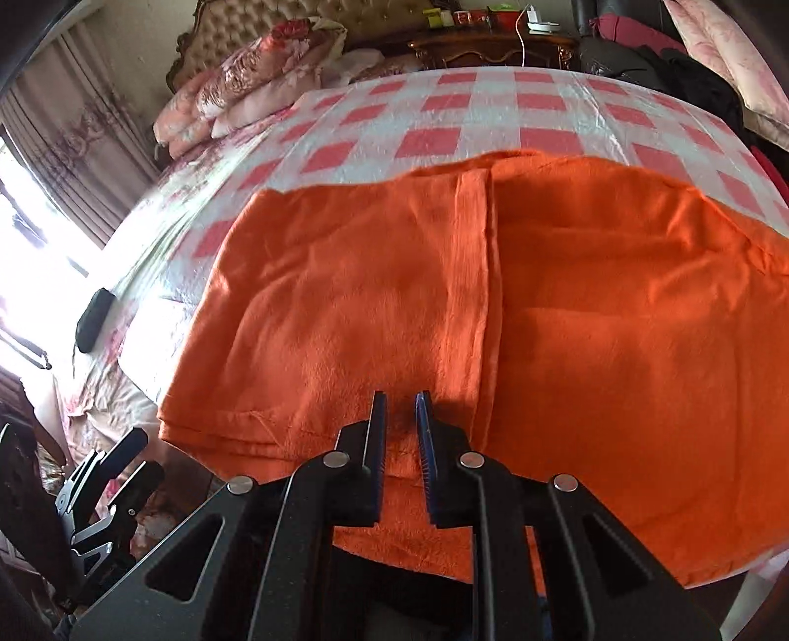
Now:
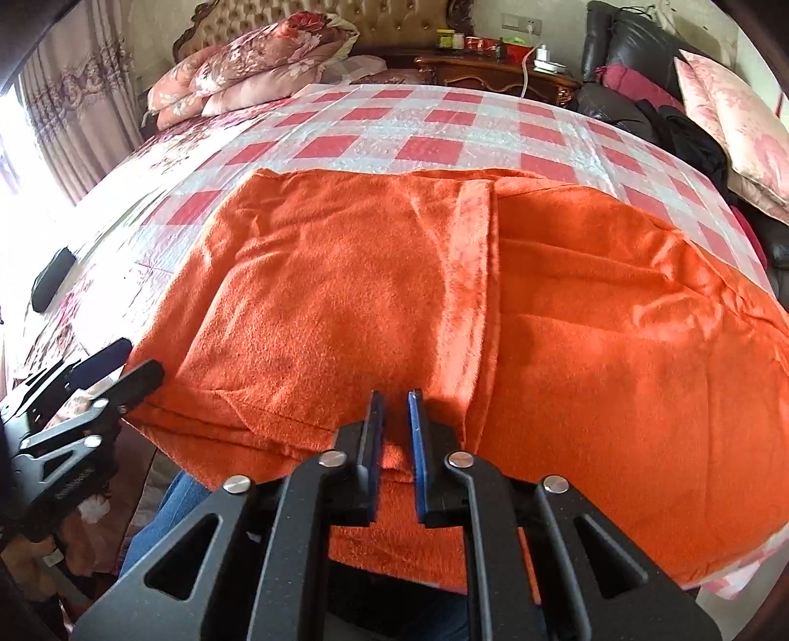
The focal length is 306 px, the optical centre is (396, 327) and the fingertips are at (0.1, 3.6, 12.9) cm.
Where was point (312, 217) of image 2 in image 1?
[318, 234]
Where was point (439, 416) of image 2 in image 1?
[448, 419]
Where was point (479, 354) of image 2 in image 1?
[480, 356]
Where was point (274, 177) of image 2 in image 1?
[279, 199]
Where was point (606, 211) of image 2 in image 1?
[609, 180]
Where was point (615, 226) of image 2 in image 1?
[621, 194]
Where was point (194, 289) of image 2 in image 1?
[217, 319]
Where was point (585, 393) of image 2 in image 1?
[595, 385]
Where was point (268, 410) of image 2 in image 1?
[292, 427]
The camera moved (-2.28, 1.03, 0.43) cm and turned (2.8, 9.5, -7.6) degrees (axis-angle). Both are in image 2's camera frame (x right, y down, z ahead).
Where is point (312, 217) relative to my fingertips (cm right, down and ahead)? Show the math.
Match in image 1: (318, 234)
Lens distortion: small
Without the rotation = (318, 234) rotated by (-2.8, -9.5, 7.6) degrees = (276, 232)
Shift in x = 276 - 312 = -36 px
Pixels from centre = 276 - 396 = -120 px
Depth = (focal length * move right - pixels from centre * move ahead) / shift = (306 * (-2.28) - (-120) * 0.43) / (-36) = (-697.68 - (-51.6)) / (-36) = -646.08 / (-36) = 17.9 cm
Right of the camera ≈ -5.2 cm
Down from the camera ≈ -6.9 cm
Offset = (right, down, depth) - fingertips = (-5.2, -6.9, 17.9) - (0.1, 3.6, 12.9) = (-5.3, -10.5, 5.0) cm
Between the fingers? no
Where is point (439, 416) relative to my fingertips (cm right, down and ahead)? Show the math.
Match in image 1: (448, 419)
Lens distortion: small
Without the rotation = (448, 419) rotated by (-2.8, -9.5, 7.6) degrees = (384, 437)
Shift in x = 384 - 439 = -55 px
Pixels from centre = 384 - 396 = -12 px
Depth = (focal length * move right - pixels from centre * move ahead) / shift = (306 * (-2.28) - (-12) * 0.43) / (-55) = (-697.68 - (-5.16)) / (-55) = -692.52 / (-55) = 12.6 cm
Right of the camera ≈ 1.9 cm
Down from the camera ≈ 3.8 cm
Offset = (right, down, depth) - fingertips = (1.9, 3.8, 12.6) - (0.1, 3.6, 12.9) = (1.8, 0.2, -0.3) cm
Between the fingers? yes
